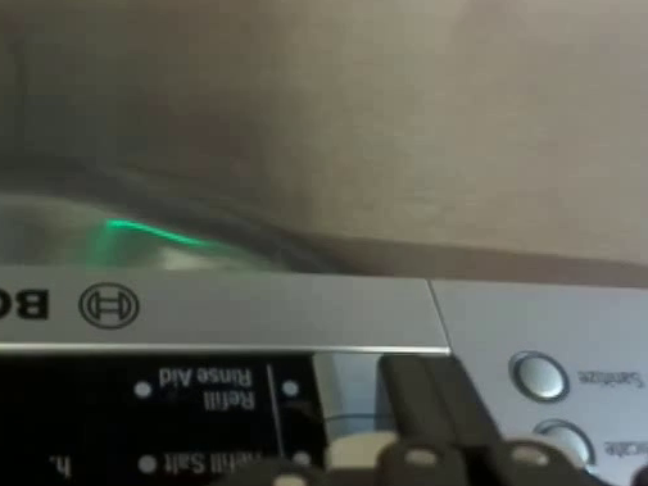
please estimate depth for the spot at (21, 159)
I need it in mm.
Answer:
Close to 226 mm.
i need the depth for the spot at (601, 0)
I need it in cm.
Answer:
I'd say 36.2 cm.
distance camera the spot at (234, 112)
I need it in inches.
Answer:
10.2 in from the camera.
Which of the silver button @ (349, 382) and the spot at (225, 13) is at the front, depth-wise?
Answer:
The silver button @ (349, 382) sits closer.
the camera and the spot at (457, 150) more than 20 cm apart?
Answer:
Yep
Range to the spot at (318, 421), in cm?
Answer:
Its depth is about 17.9 cm.
